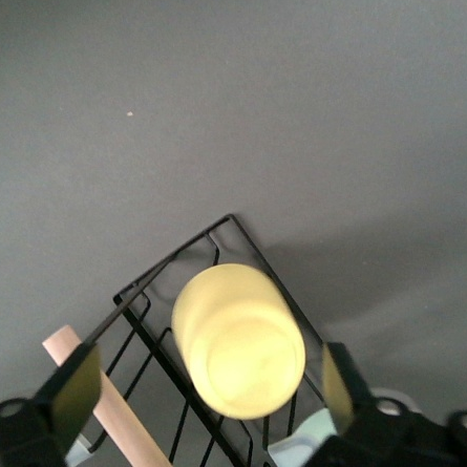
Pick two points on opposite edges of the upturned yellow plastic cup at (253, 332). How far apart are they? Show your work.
Physical size ~ 6.3 cm
Edges: (185, 367), (292, 314)
Size in the image = sqrt((292 - 185)**2 + (367 - 314)**2) = 119 px
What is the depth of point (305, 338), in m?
0.35
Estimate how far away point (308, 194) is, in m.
0.33
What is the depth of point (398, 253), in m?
0.33
